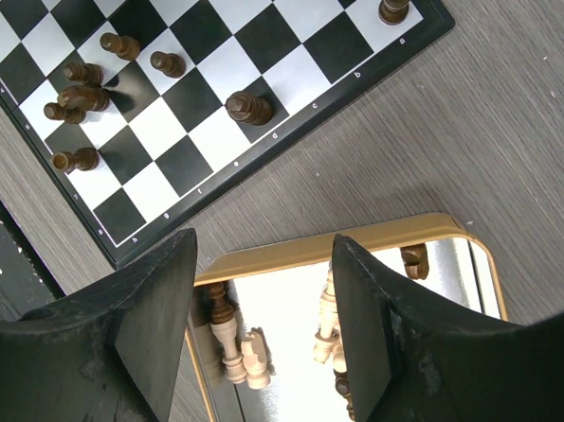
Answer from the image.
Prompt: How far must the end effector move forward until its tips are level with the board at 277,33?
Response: approximately 16.0 cm

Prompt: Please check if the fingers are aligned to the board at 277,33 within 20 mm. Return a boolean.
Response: true

